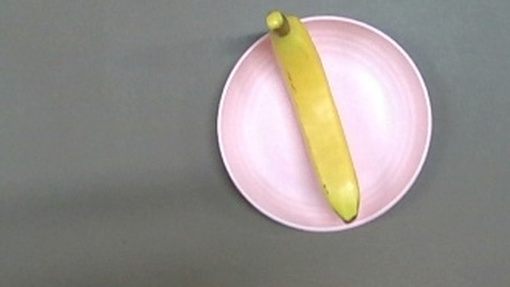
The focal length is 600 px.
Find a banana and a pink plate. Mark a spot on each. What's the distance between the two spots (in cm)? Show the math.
Banana: at (298, 56), depth: about 52.3 cm
Pink plate: at (377, 86), depth: about 55.7 cm
Gap in the image plane: about 7.8 cm
Depth gap = 55.7 - 52.3 = 3.4 cm
Straight-line distance = sqrt(gap in the image plane^2 + depth gap^2) = sqrt(7.8^2 + 3.4^2) = 8.5 cm
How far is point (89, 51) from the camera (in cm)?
56.8
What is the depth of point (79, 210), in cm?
59.3
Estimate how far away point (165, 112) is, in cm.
57.6
